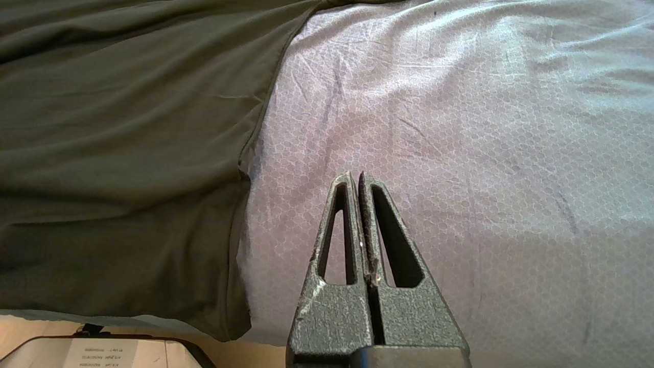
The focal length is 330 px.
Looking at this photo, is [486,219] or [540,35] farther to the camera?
[540,35]

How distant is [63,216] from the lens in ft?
0.877

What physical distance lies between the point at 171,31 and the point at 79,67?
0.325 feet

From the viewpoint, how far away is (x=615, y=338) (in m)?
0.261

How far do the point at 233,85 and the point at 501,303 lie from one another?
312mm

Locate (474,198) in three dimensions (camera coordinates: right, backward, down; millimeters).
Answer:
(126, -281, 10)

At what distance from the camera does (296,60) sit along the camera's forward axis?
0.355m

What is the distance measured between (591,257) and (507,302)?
0.077 metres

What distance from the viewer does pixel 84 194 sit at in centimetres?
26.6

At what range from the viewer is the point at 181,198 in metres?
0.271

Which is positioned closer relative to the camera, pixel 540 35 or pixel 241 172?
pixel 241 172

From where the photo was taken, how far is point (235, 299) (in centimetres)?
26.9

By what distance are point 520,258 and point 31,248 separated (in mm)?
401

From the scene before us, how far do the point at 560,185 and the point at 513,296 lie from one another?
0.107 meters

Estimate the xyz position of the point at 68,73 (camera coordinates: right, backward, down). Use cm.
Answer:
(-25.7, -32.5, -11.2)

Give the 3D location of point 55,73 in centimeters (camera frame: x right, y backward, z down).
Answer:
(-26.9, -32.3, -11.2)

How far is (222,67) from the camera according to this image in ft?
1.113

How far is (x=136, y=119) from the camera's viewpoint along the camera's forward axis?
0.982 ft

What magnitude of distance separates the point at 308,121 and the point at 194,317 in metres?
0.203

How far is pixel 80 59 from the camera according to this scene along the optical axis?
0.335m

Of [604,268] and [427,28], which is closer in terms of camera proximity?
[604,268]
